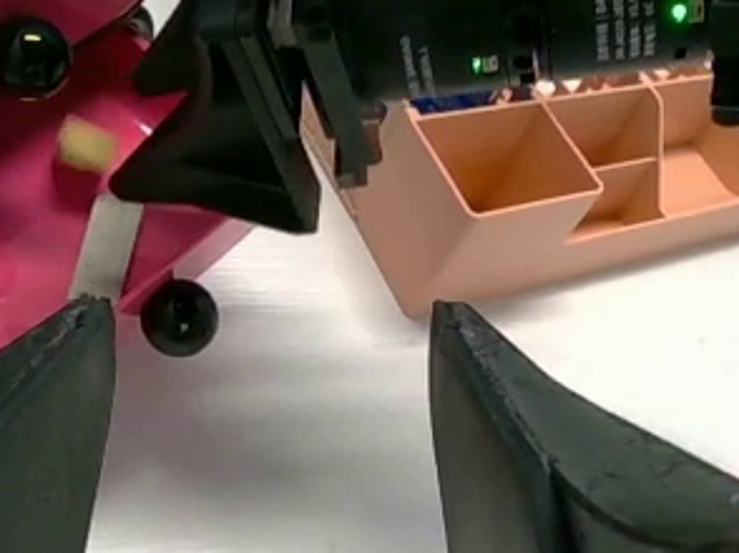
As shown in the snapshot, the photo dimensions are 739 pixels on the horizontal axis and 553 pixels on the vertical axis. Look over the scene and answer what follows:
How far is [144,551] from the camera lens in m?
0.409

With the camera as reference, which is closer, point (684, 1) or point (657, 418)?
point (684, 1)

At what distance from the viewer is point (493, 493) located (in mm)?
95

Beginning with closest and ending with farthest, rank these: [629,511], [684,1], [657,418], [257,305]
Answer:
[629,511] → [684,1] → [257,305] → [657,418]

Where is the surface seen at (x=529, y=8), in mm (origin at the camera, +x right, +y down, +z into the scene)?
(45, -77, 281)

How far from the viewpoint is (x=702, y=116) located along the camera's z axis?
626 mm

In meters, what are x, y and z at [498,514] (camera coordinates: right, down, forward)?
(0.012, 0.022, 0.092)

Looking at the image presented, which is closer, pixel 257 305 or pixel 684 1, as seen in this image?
pixel 684 1

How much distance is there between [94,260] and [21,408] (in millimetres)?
297

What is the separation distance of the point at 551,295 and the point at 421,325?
0.088 metres

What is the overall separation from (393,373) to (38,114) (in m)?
0.212

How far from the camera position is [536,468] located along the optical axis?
85 mm

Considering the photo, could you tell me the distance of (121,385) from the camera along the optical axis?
449 millimetres

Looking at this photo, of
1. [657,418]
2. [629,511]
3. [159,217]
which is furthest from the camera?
[657,418]

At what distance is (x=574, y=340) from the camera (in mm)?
553

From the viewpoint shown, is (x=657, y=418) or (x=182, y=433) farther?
(x=657, y=418)

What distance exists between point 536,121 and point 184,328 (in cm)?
24.1

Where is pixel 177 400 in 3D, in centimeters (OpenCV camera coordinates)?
(-8.9, 5.7, 45.3)

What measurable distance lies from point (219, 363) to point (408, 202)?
0.123 meters

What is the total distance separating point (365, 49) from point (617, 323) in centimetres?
32.7

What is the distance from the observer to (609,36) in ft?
0.924

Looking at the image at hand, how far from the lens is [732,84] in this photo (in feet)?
0.863

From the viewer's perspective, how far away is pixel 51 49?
0.338 meters
